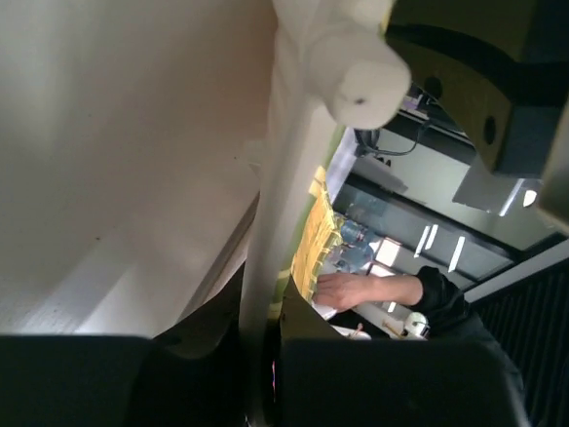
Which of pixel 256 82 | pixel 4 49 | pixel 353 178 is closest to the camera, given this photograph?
pixel 4 49

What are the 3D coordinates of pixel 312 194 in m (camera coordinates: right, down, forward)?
(0.005, -0.003, 0.066)

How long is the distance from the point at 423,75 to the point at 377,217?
14.004ft

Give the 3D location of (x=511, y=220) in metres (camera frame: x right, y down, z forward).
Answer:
(2.312, 0.076, 3.908)

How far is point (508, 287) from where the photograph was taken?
146.83 inches

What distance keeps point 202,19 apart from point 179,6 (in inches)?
0.47

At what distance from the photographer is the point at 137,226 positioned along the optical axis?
133mm

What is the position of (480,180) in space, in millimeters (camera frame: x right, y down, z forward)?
(508, -84, 994)

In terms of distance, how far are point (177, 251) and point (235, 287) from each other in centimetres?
7.5

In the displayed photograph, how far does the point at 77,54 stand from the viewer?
3.10 inches

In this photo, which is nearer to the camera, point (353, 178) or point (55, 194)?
point (55, 194)

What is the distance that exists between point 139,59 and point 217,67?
0.04m

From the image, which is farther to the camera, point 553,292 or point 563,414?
point 553,292

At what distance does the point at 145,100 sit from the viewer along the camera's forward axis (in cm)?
10.6

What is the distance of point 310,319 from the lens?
87 millimetres

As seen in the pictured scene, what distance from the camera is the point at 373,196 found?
421.4 centimetres

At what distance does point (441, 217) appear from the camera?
160.39 inches

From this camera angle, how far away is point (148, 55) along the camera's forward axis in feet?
0.32

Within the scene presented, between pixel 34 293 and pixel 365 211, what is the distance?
4.30m

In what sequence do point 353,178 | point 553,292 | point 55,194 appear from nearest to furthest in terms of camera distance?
point 55,194 < point 553,292 < point 353,178

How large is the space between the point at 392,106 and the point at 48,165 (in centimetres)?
7.5

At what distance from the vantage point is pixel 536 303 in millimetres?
3297

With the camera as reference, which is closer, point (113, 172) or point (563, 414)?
point (113, 172)
